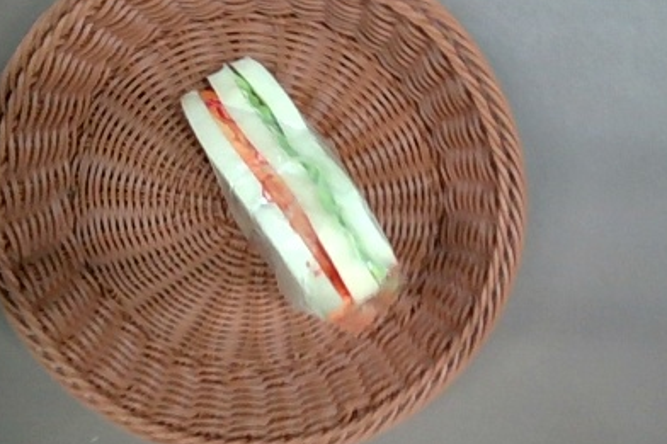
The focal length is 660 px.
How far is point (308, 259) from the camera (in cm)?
30.2
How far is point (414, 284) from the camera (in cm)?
41.1
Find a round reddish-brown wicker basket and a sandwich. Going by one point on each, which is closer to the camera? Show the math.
Round reddish-brown wicker basket: pixel (109, 242), depth ≈ 39.4 cm
Sandwich: pixel (291, 210), depth ≈ 30.8 cm
Compare the depths: 30.8 < 39.4
Closer to the camera: sandwich
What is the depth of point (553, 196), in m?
0.42
